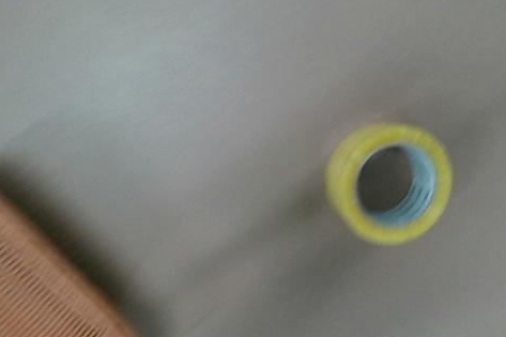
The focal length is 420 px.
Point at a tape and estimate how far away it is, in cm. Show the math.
Location: (399, 225)
Edges: (389, 124), (389, 244)
Size in the image = 244 − 124 = 120 px
Physical size ≈ 11.4 cm
Depth = focal length × physical size ÷ size in the image = 420 × 11.4 ÷ 120 = 39.9 cm
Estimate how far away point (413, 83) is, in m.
0.411
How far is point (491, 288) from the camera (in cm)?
47.3
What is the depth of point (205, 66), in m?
0.382
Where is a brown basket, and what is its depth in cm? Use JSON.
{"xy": [24, 324], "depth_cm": 41.1}
